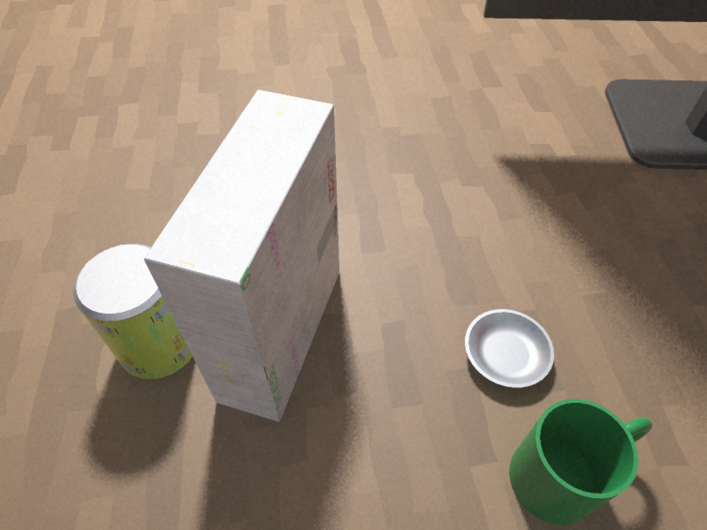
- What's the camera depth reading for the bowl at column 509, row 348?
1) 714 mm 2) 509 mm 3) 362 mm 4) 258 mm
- 2) 509 mm
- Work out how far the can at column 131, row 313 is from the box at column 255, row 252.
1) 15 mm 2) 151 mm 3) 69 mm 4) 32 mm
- 2) 151 mm
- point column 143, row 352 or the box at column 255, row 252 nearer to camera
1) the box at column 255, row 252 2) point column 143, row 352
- 1) the box at column 255, row 252
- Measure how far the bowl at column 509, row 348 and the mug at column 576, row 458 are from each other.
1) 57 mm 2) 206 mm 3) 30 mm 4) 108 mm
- 4) 108 mm
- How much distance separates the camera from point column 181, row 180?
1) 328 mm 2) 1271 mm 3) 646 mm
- 3) 646 mm
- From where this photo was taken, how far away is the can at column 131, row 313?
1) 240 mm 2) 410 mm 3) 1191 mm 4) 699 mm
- 2) 410 mm
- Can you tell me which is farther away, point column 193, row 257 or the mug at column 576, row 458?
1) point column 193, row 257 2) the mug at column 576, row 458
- 2) the mug at column 576, row 458
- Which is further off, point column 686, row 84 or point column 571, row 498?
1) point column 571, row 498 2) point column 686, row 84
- 2) point column 686, row 84
